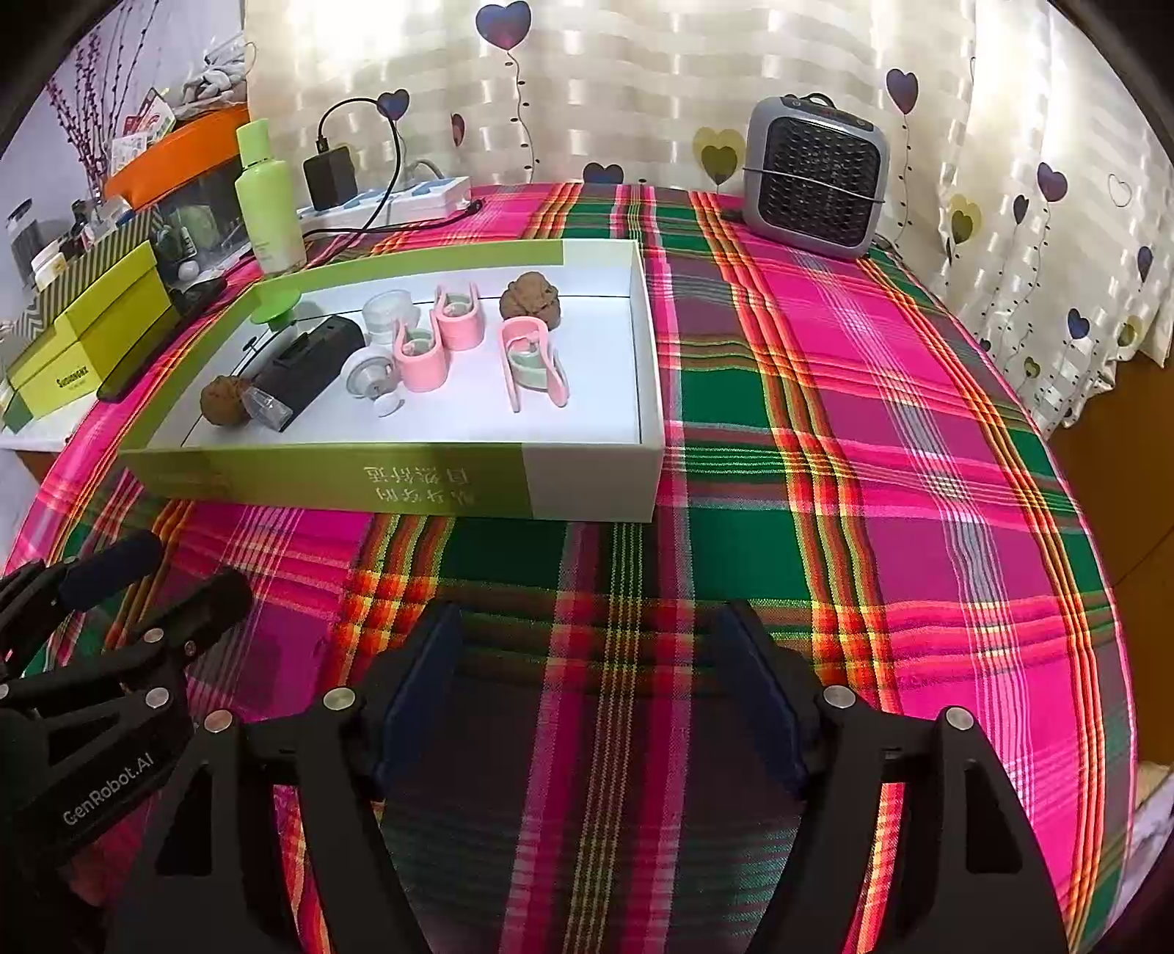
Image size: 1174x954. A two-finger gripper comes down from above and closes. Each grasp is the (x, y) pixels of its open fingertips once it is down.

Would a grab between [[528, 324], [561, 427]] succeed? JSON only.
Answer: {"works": false, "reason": "blocked"}

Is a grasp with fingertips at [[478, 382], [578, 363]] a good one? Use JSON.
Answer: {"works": true}

